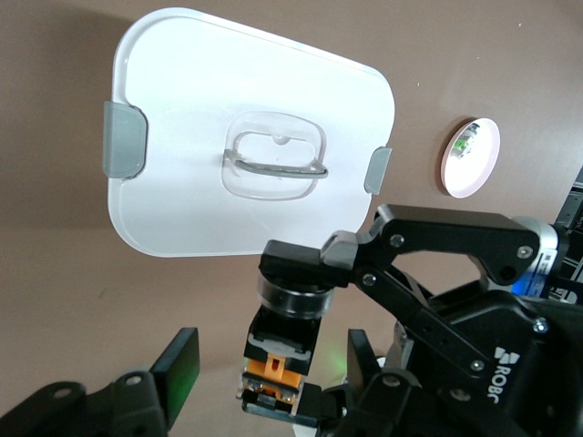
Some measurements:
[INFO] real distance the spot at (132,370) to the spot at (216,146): 442 millimeters
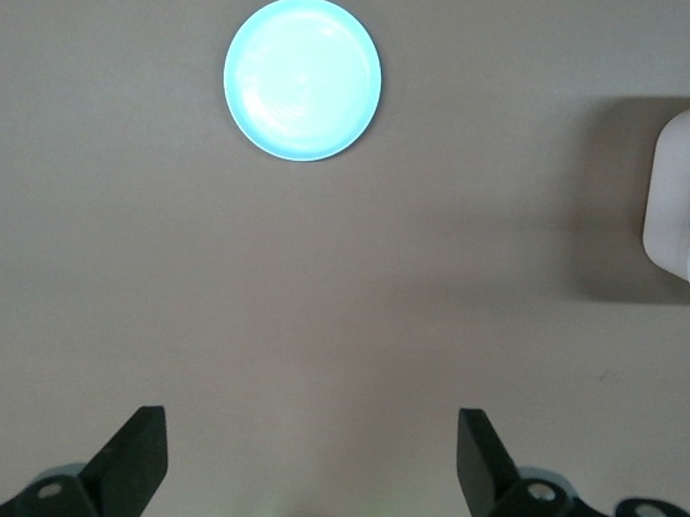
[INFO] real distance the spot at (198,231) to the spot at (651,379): 633 millimeters
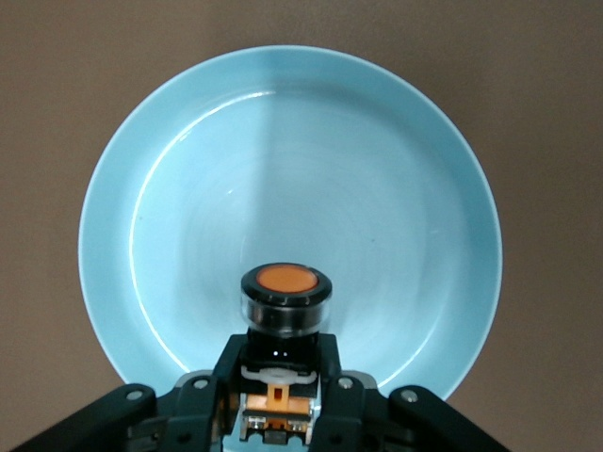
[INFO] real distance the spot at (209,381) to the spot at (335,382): 41 millimeters
